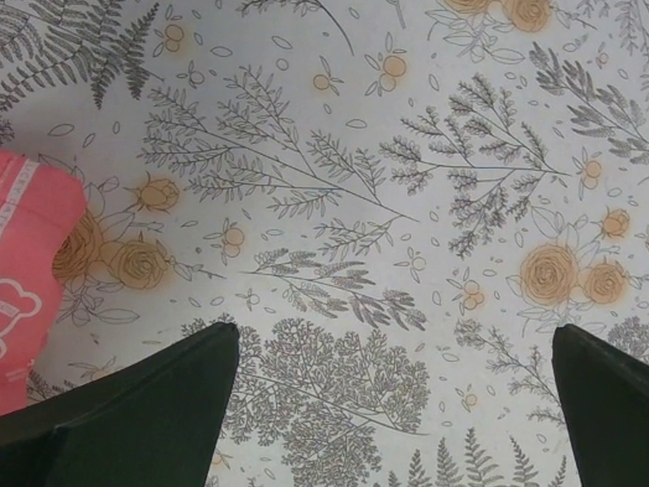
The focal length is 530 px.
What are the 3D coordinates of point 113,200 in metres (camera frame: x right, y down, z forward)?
(-0.109, -0.022, 0.299)

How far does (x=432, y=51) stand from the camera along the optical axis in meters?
0.302

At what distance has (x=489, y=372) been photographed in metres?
0.322

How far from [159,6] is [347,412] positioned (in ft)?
0.802

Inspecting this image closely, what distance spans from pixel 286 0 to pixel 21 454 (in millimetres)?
273

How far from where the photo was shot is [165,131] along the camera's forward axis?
0.976 ft

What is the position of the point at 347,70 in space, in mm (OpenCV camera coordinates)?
(14, -96, 300)

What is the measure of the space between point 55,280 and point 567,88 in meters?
0.293

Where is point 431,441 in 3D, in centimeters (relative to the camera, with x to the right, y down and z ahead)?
(6.7, 12.5, 32.4)

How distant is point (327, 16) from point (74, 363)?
0.762 ft

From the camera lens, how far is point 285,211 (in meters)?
0.305

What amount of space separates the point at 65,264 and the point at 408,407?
207 mm

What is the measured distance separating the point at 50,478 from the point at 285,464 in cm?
26.4

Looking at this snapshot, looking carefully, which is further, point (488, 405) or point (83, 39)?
point (488, 405)

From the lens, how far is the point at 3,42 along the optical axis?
0.289 m

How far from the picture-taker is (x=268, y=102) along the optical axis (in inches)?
11.78

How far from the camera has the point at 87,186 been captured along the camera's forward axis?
0.298 metres

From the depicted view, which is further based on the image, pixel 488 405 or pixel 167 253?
pixel 488 405

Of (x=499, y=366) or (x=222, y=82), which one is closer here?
(x=222, y=82)

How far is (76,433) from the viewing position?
82 mm

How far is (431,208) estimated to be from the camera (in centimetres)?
31.0
